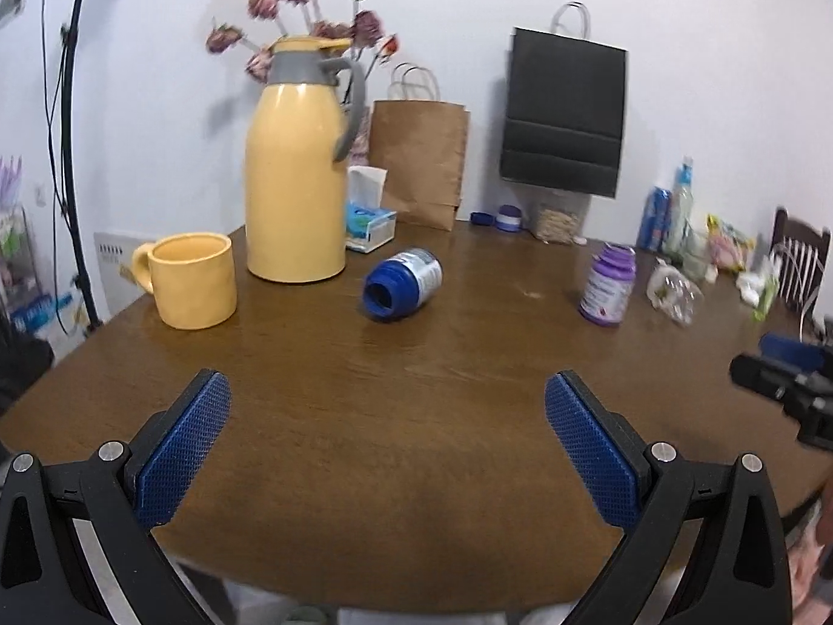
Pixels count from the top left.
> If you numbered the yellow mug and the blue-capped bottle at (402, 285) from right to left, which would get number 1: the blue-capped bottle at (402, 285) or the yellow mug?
the blue-capped bottle
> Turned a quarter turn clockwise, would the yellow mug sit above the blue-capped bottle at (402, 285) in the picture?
yes
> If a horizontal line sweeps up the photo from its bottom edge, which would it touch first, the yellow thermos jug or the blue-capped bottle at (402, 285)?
the blue-capped bottle
